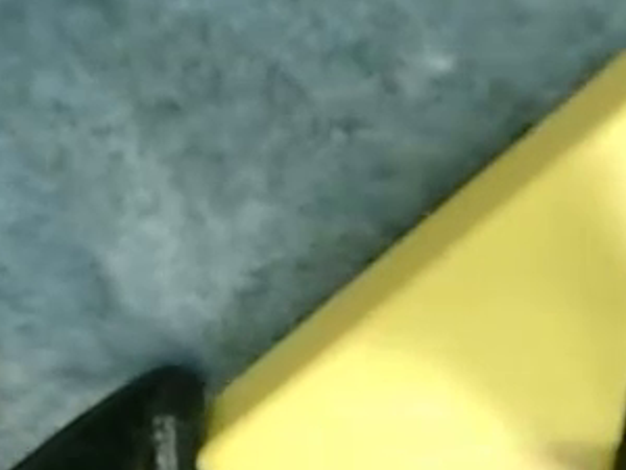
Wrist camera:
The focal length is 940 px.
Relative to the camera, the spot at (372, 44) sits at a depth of 3.6 inches.
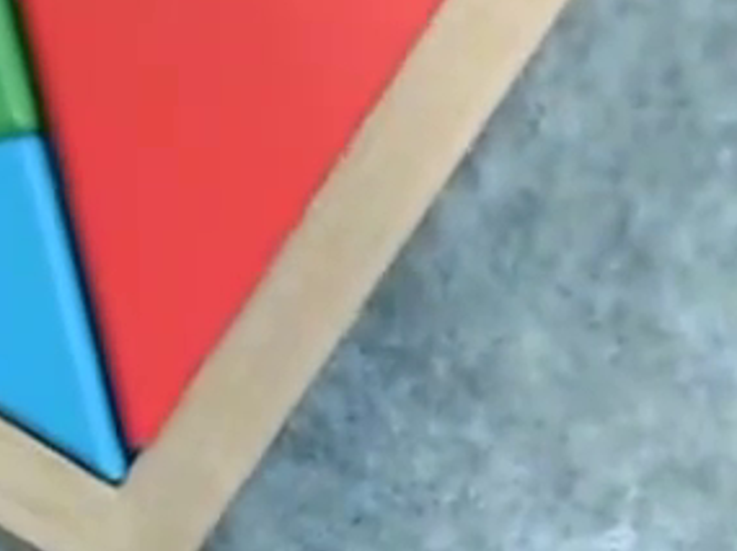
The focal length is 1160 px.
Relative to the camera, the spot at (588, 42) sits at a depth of 4.8 inches.
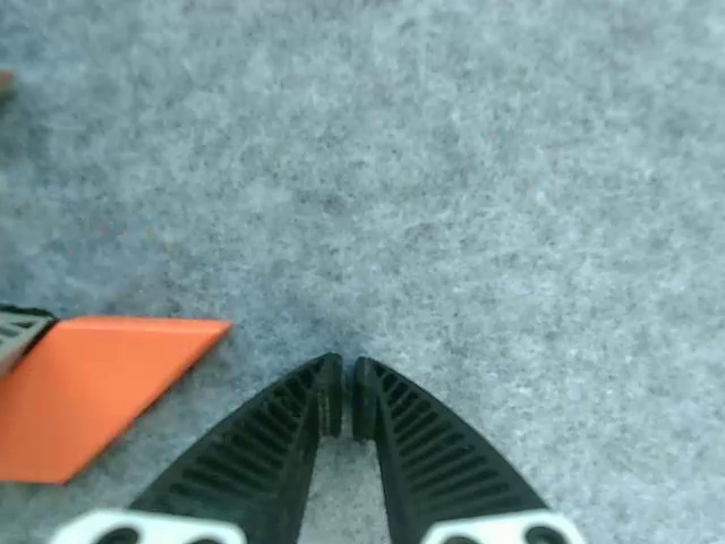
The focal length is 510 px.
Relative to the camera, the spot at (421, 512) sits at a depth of 3.0 inches.
